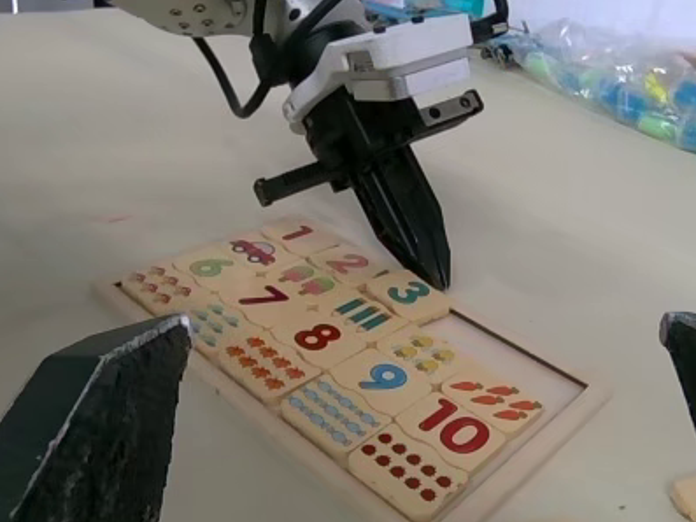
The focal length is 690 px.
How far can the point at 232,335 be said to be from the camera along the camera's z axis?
28.7 centimetres

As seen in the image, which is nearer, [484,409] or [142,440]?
[142,440]

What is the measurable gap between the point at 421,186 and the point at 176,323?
0.261 metres

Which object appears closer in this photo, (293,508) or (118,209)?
(293,508)

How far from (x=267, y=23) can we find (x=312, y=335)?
0.544 feet

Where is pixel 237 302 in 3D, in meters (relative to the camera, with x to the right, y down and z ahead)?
(-0.049, 0.019, 0.308)

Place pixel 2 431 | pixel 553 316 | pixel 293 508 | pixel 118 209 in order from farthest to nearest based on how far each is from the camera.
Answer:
1. pixel 118 209
2. pixel 553 316
3. pixel 293 508
4. pixel 2 431

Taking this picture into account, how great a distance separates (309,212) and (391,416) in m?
0.184

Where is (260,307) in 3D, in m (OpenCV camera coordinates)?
(-0.039, 0.021, 0.307)

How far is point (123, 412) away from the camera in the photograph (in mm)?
77

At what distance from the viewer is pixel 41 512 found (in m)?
0.060

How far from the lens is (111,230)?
366mm

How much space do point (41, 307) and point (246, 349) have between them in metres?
0.096

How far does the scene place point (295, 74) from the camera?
1.153 ft

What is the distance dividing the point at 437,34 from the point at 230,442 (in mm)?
187

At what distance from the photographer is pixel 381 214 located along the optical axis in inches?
13.66

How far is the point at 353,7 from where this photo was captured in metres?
0.348

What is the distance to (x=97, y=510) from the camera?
6.9 centimetres

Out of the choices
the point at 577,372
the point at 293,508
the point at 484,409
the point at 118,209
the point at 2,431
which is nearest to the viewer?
the point at 2,431

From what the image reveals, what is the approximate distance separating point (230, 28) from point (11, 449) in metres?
0.338

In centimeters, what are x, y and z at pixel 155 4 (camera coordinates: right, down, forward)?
(-9.4, -12.5, 34.2)

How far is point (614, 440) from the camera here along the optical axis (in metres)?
0.262

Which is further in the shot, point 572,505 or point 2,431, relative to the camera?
point 572,505
